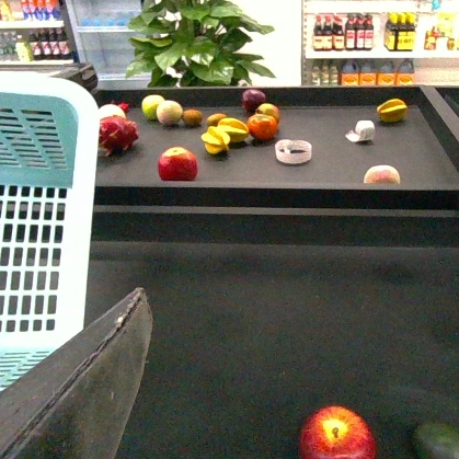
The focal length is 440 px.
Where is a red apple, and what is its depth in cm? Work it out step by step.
Position in the image: (335, 434)
Edges: (301, 432), (370, 432)
Apparent size = 370 − 301 = 69 px
Real size ≈ 7.2 cm
Depth = focal length × real size / apparent size = 440 × 7.2 / 69 = 45.9 cm
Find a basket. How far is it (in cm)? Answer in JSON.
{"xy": [14, 133], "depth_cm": 41.9}
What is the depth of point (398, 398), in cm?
54.3
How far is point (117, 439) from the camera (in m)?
0.083
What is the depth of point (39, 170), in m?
0.475
